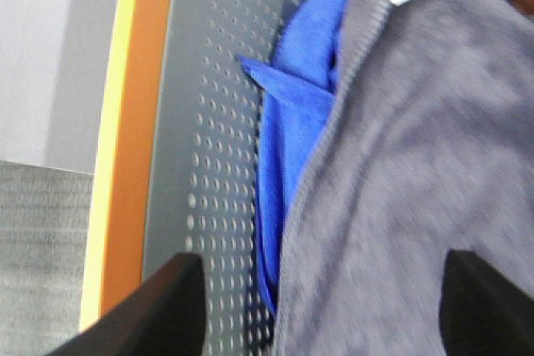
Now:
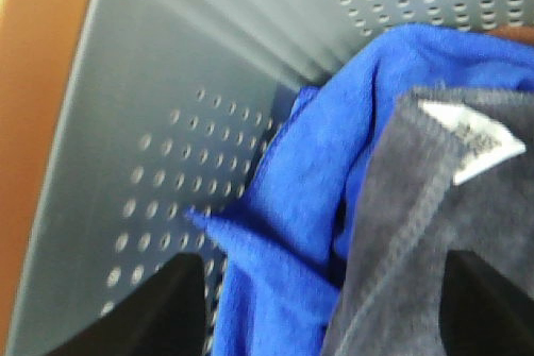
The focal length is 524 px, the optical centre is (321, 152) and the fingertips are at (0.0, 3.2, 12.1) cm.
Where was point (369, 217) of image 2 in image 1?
[348, 39]
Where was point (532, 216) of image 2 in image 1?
[443, 32]
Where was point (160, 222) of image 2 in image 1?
[223, 59]
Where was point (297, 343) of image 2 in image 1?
[312, 135]
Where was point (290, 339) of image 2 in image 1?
[308, 133]
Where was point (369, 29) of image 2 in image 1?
out of view
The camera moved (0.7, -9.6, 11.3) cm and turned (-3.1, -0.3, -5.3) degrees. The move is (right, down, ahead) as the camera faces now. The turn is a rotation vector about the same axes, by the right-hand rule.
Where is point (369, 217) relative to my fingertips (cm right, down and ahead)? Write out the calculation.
Same point in image 1: (348, 39)
Lens distortion: small
Corrected for the turn = (348, 39) rotated by (3.1, 0.3, 5.3) degrees = (363, 12)
Disparity in y = 12 - 217 = -205 px
Pixels from centre = 12 - 152 = -140 px
Depth = (focal length * move down - pixels from centre * move ahead) / disparity = (524 * (-9.6) - (-140) * 11.3) / (-205) = (-5030.4 - (-1582)) / (-205) = -3448.4 / (-205) = 16.8 cm
Right of the camera = (x - centre x) * depth / focal length = (369 - 321) * 16.8 / 524 = 1.5 cm
Down from the camera = (y - centre y) * depth / focal length = (217 - 152) * 16.8 / 524 = 2.1 cm
From the fingertips = (right, down, depth) - fingertips = (1.5, 2.1, 16.8) - (0.0, 3.2, 12.1) = (1.5, -1.1, 4.7) cm
Is that point where the fingertips would close? no
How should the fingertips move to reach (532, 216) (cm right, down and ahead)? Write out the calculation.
Same point in image 1: (443, 32)
Lens distortion: small
Corrected for the turn = (443, 32) rotated by (3.1, 0.3, 5.3) degrees = (460, 14)
Disparity in y = 14 - 216 = -202 px
Pixels from centre = 14 - 152 = -138 px
Depth = (focal length * move down - pixels from centre * move ahead) / disparity = (524 * (-9.6) - (-138) * 11.3) / (-202) = (-5030.4 - (-1559.4)) / (-202) = -3471 / (-202) = 17.2 cm
Right of the camera = (x - centre x) * depth / focal length = (532 - 321) * 17.2 / 524 = 6.9 cm
Down from the camera = (y - centre y) * depth / focal length = (216 - 152) * 17.2 / 524 = 2.1 cm
From the fingertips = (right, down, depth) - fingertips = (6.9, 2.1, 17.2) - (0.0, 3.2, 12.1) = (6.9, -1.1, 5.1) cm
Is that point where the fingertips would close? no
